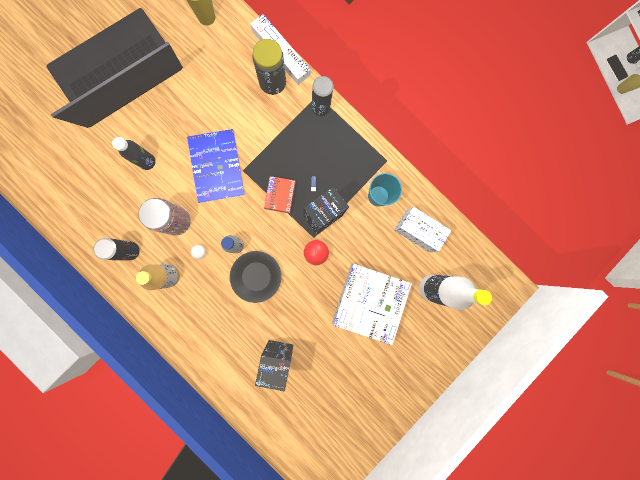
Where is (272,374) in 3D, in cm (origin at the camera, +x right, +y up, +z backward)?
(-10.7, -30.3, -83.0)

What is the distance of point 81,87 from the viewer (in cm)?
102.2

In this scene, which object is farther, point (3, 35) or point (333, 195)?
point (3, 35)

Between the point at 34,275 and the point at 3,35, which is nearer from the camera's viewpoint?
the point at 34,275

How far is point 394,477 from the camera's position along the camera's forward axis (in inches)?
35.34

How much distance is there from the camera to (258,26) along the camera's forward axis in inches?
40.58

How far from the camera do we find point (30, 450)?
1829 millimetres

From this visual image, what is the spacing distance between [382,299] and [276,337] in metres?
0.31

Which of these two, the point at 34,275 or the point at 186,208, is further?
the point at 186,208

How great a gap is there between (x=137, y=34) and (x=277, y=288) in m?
0.82

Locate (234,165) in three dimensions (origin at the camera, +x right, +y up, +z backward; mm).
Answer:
(-238, 207, -1026)

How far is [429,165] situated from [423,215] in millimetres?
1138

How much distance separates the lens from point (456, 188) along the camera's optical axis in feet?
6.57

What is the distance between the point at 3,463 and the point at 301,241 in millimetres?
2030

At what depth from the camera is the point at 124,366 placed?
0.83 m

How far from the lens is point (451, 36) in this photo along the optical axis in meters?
2.06

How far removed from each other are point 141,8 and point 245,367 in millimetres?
1050

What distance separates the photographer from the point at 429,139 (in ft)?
6.61

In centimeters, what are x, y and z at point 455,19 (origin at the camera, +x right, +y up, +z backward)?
(76.1, 123.8, -206.9)

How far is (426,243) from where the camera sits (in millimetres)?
965

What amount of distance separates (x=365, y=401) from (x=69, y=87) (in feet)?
3.91
